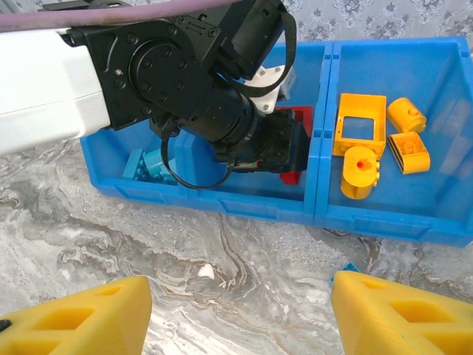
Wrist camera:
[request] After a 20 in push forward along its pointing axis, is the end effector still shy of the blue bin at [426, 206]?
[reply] No
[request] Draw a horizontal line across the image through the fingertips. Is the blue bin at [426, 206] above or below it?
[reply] Above
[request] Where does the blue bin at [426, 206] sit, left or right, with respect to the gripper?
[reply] right
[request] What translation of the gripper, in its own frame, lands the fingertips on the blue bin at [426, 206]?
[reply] 9.0 in right / 4.2 in down / 9.0 in forward
